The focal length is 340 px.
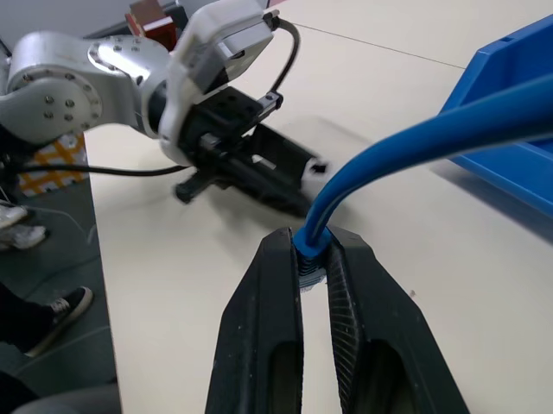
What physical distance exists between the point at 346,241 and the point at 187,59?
5.39 inches

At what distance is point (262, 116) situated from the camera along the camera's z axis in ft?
0.76

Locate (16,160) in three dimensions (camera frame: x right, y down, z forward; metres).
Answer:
(-0.189, -0.038, 0.246)

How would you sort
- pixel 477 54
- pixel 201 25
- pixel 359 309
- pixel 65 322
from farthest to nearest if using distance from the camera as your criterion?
pixel 65 322 > pixel 477 54 > pixel 201 25 > pixel 359 309

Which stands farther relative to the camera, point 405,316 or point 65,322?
point 65,322

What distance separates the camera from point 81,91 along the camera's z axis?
0.23 metres

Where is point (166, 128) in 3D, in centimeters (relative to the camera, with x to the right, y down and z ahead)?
(-6.6, -5.1, 20.7)

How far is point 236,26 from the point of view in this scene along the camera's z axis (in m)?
0.16

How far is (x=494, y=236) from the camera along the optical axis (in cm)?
20.7

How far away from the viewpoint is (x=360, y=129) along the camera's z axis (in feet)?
1.01

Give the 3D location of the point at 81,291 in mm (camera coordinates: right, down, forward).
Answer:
(-618, 254, 1084)

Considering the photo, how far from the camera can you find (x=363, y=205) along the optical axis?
24.8 cm

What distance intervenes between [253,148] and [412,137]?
193 mm

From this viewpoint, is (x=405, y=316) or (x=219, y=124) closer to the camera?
(x=405, y=316)

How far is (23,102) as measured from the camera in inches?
8.65

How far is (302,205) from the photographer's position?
20.1 cm

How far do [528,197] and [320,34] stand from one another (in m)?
0.40

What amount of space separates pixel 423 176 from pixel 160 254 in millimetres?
208

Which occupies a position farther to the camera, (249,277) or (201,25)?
(201,25)

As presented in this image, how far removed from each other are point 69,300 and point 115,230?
96.6 centimetres

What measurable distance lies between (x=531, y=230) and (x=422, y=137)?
202 millimetres

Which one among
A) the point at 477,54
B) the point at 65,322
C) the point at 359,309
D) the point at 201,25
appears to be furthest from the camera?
the point at 65,322

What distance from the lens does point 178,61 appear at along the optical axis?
0.18 m
